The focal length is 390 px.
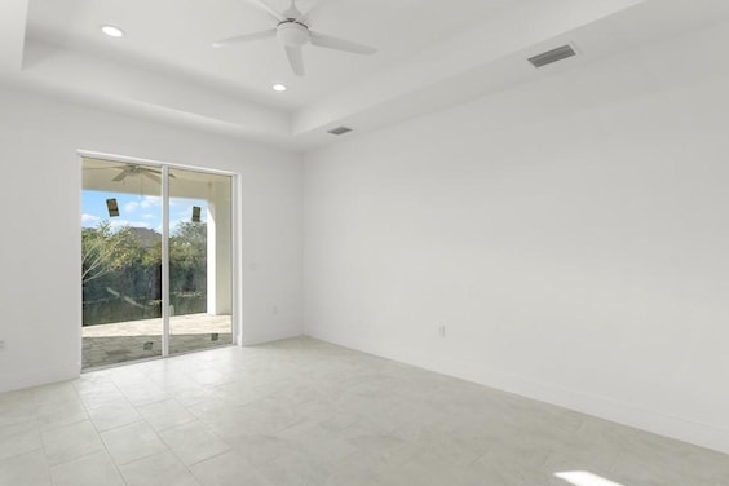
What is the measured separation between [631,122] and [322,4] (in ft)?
7.95

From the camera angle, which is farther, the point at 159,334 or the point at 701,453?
the point at 159,334

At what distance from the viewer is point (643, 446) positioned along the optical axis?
8.78ft

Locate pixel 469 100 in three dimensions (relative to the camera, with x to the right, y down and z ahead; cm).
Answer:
(105, -143, 395)

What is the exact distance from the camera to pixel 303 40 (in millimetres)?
2708

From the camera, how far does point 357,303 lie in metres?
5.22

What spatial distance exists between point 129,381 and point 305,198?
131 inches

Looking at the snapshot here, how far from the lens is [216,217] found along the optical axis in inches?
211

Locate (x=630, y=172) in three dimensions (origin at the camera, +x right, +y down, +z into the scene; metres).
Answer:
(2.02, -0.54, 3.01)

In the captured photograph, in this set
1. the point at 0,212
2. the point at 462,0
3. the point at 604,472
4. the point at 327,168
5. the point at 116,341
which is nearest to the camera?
the point at 604,472

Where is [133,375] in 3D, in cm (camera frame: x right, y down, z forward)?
(-243, 139, 409)

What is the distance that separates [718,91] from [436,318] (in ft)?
9.65

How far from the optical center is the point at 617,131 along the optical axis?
3072 mm

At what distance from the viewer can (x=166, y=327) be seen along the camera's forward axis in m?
4.79

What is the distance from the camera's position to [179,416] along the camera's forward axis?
3097mm

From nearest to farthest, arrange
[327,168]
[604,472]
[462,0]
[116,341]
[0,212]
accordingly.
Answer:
[604,472]
[462,0]
[0,212]
[116,341]
[327,168]

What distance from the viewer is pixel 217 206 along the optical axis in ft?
17.7

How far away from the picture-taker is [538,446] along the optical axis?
8.74ft

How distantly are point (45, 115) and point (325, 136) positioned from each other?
297cm

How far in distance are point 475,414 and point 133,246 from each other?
13.5 ft

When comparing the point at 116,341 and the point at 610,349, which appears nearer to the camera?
the point at 610,349

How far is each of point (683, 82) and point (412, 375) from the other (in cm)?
334

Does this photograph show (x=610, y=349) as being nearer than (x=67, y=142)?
Yes
